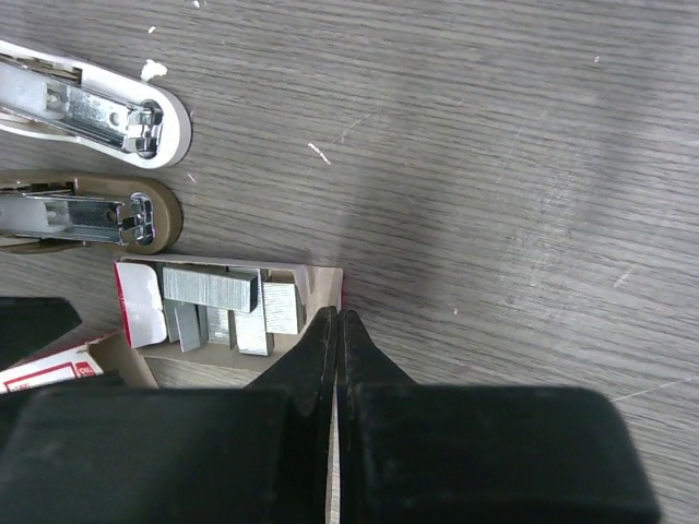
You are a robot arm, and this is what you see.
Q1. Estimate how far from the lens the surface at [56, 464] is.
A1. Approximately 3.1 centimeters.

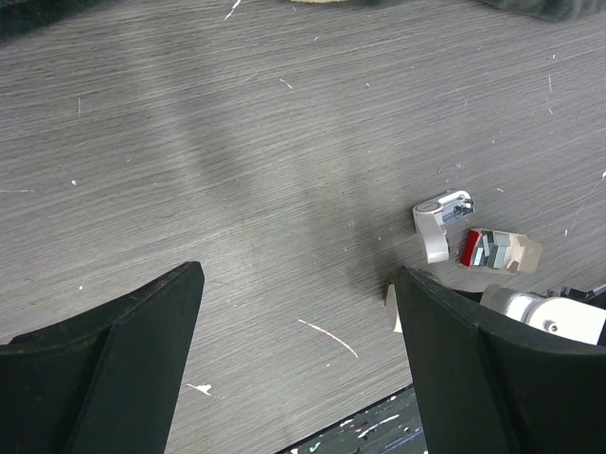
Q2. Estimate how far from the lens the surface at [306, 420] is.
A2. Approximately 35.4 centimeters.

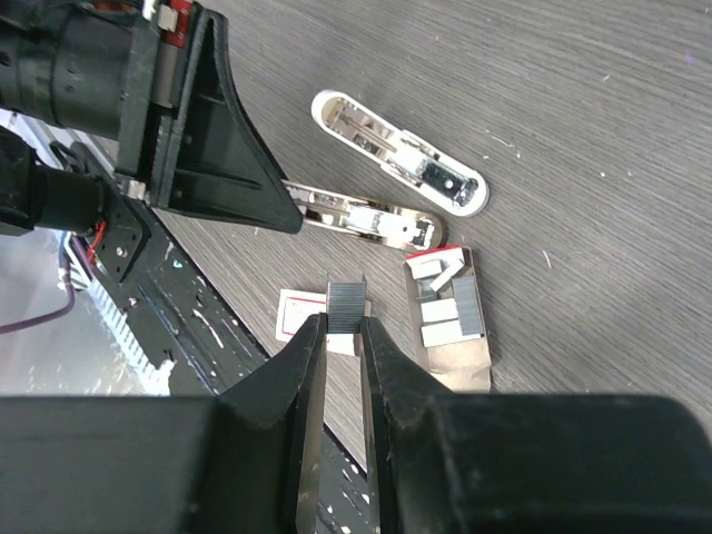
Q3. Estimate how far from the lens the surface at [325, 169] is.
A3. Approximately 32.1 centimeters.

